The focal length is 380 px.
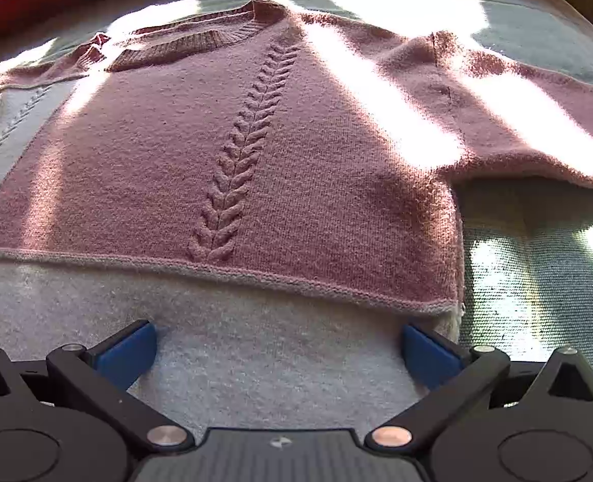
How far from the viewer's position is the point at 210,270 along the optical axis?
15.8 cm

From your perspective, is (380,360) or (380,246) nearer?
(380,360)

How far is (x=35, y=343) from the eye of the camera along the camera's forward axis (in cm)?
14.2

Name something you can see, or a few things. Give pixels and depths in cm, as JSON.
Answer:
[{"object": "pale green bedspread", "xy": [548, 255], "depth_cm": 16.0}]

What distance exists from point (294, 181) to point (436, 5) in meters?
0.320

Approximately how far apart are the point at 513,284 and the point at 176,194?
0.550 ft

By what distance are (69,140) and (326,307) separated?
210mm

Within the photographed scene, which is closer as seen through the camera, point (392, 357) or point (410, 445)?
point (410, 445)

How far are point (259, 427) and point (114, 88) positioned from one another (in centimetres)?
26.9

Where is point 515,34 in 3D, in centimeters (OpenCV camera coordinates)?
(22.8, -21.1, 30.2)

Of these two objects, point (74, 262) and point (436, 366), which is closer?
point (436, 366)

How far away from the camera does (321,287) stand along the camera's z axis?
0.494ft

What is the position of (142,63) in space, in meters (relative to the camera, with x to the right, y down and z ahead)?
(-0.130, -0.152, 0.281)

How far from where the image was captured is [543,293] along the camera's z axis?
149 millimetres

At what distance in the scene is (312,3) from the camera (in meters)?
0.345

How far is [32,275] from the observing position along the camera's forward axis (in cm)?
16.3

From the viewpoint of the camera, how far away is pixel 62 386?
0.236 ft

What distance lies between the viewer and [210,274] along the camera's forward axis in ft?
0.514
